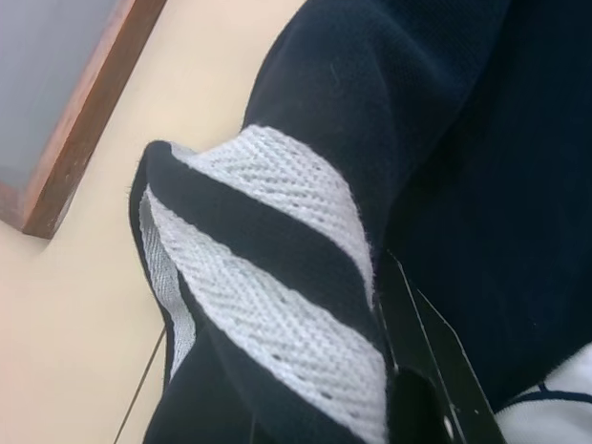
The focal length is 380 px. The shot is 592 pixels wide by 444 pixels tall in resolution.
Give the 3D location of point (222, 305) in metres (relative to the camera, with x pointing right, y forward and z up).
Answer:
(-0.011, 0.055, -0.012)

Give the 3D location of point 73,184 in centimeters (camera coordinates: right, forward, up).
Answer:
(-15.6, 26.2, 2.6)

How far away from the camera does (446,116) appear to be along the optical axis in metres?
0.078

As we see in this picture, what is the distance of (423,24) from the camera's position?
2.92 inches

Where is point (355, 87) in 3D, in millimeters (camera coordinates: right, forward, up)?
(10, 63, 22)

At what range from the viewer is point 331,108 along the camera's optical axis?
2.39 inches

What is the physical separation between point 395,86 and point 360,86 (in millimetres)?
10

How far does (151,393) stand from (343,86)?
17.1cm

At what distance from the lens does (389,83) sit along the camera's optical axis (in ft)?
0.225

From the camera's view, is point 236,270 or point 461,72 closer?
point 236,270

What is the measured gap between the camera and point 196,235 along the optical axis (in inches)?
2.32

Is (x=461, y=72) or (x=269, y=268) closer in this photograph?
(x=269, y=268)

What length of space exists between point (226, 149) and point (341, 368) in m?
0.038

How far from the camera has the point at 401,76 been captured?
70mm

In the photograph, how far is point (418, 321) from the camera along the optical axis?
0.214ft

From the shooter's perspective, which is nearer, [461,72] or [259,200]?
[259,200]

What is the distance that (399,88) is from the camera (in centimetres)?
7.0

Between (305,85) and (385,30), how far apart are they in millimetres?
21

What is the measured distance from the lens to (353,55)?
0.065 metres

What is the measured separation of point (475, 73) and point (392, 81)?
0.077 ft

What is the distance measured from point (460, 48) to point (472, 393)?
2.60 inches
